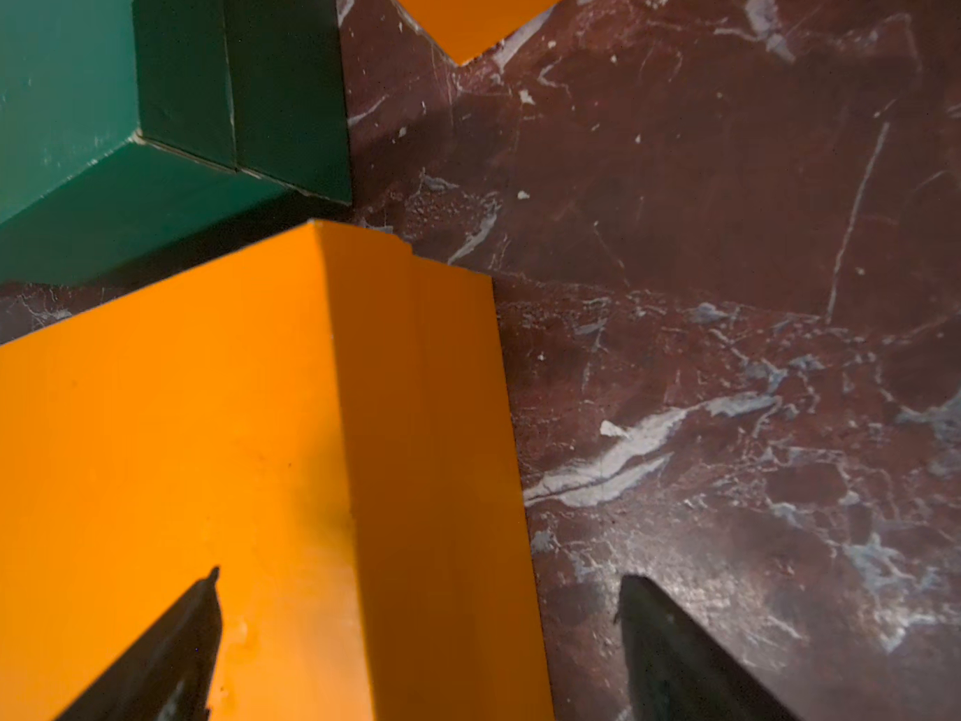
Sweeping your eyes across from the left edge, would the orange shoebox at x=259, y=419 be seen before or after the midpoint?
before

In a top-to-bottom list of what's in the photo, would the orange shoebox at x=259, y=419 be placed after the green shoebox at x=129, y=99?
yes

